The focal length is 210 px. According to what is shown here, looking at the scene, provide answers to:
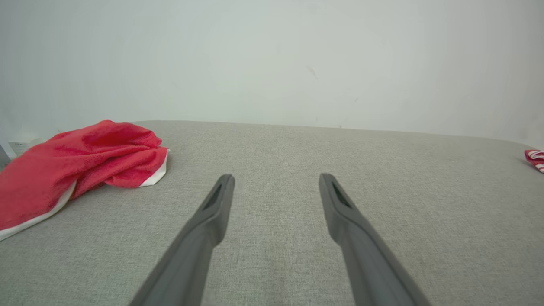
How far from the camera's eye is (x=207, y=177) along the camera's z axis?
269mm

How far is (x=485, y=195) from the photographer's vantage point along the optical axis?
0.27 metres

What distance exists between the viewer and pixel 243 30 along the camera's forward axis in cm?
57.3

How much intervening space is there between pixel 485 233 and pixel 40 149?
0.48 metres

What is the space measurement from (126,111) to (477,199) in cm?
89.1

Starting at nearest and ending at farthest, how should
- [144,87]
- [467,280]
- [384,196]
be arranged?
[467,280] < [384,196] < [144,87]

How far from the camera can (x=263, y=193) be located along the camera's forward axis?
0.25m

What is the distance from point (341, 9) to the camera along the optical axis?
552 mm

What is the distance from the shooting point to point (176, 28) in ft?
1.87

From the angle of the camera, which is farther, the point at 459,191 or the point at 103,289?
the point at 459,191

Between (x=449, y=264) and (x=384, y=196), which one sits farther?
(x=384, y=196)

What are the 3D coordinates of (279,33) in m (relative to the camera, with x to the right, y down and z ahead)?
(0.019, -0.331, 0.580)

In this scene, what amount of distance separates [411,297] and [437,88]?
32.33 inches

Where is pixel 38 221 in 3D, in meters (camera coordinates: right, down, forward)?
(-0.243, 0.071, 0.204)

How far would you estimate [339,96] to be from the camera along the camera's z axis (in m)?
0.67

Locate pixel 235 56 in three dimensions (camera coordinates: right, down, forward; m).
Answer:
(-0.108, -0.282, 0.608)

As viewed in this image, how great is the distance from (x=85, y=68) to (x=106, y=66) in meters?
0.07

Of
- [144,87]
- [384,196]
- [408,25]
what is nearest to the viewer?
[384,196]

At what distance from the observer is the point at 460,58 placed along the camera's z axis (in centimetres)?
61.7

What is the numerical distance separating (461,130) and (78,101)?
1332 millimetres

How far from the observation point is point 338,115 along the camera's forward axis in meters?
0.71

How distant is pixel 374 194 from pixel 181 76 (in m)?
0.62
